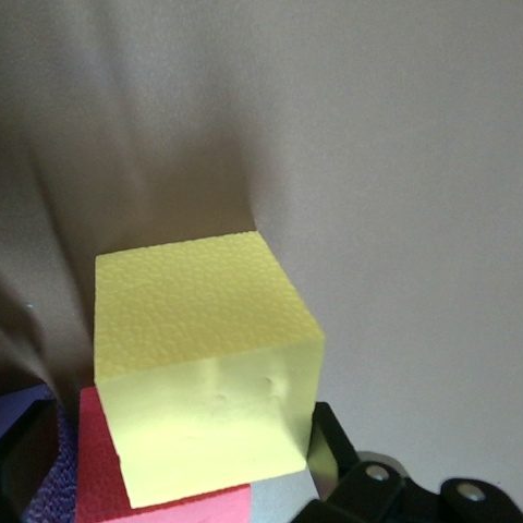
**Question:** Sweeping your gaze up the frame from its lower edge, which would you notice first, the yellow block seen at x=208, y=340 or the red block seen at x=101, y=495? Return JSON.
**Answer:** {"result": "the red block"}

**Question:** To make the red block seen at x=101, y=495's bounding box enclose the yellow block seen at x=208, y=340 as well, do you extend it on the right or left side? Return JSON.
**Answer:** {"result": "right"}

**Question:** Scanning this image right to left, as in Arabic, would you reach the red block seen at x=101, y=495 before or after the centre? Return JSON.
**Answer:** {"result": "after"}

